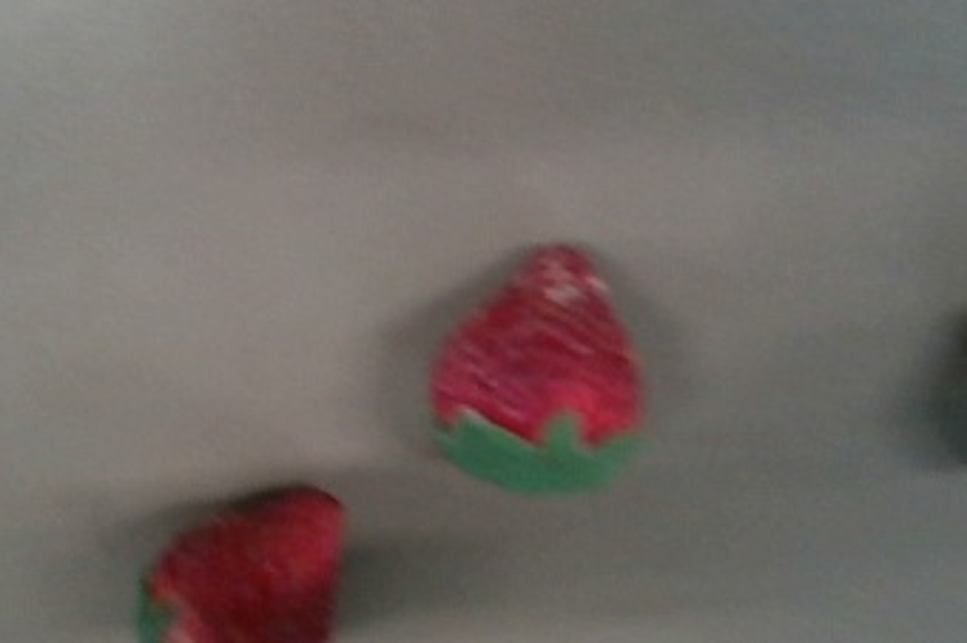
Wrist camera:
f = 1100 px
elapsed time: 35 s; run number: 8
Any idea how wide the strawberries @ x=538, y=371 is?
Answer:
roughly 3.2cm
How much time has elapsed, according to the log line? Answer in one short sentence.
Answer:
The elapsed time is 35 seconds.
How far does the camera sit from the strawberries @ x=538, y=371?
Answer:
roughly 15.8cm
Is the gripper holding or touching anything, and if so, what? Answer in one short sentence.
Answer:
No gripper is visible in the photo, and nothing is seen being held or touched.
distance from camera to the table @ x=44, y=44?
Answer:
roughly 16.3cm
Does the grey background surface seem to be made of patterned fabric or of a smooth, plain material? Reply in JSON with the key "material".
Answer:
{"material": "smooth, plain material"}
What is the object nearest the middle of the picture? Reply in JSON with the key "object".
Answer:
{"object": "strawberry"}
